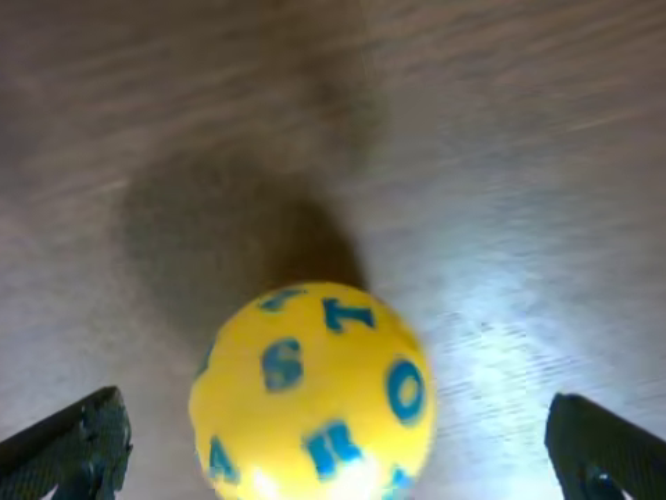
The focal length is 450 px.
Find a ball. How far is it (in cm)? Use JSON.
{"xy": [312, 400], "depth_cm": 9.5}
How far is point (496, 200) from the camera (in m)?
0.145
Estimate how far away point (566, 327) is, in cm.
16.8
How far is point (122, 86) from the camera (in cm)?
12.2
